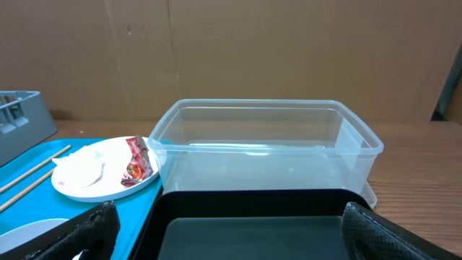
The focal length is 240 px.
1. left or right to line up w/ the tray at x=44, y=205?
Left.
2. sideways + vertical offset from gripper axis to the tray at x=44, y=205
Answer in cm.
27.8 centimetres to the left; 17.7 centimetres down.
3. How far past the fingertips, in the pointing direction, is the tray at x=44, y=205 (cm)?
19.5 centimetres.
